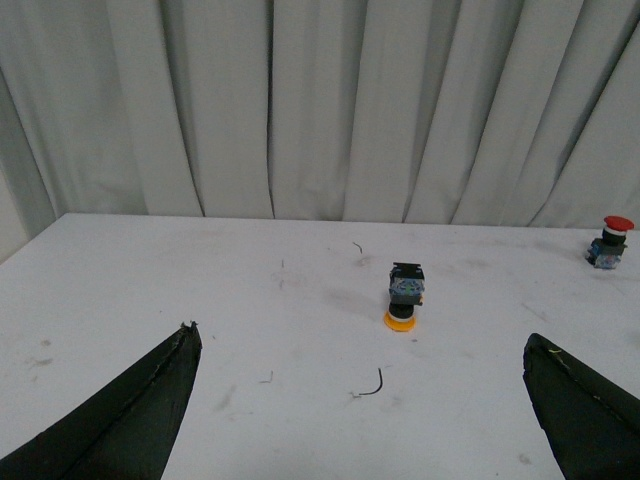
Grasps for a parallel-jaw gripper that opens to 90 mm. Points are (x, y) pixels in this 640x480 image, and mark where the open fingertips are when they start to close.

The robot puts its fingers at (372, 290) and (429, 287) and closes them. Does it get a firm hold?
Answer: Yes

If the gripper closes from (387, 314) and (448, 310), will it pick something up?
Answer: No

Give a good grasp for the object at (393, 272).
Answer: [[376, 300], [429, 285]]

